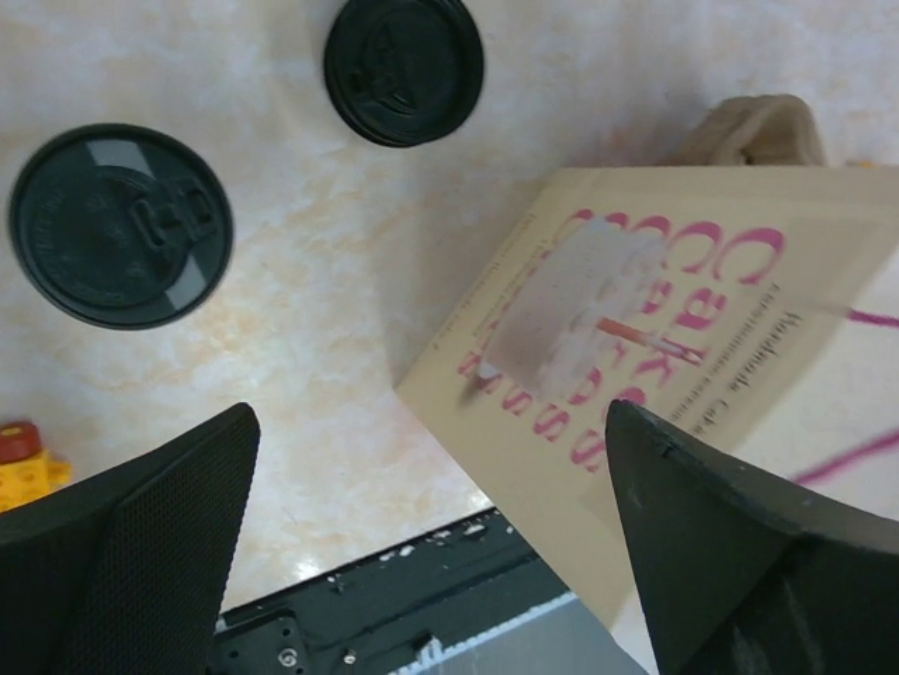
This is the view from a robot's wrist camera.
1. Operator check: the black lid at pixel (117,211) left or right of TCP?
left
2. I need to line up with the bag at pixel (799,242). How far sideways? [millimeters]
151 to the right
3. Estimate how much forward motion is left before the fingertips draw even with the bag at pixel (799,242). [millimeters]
108
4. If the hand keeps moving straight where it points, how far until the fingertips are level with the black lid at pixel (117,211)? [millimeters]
122
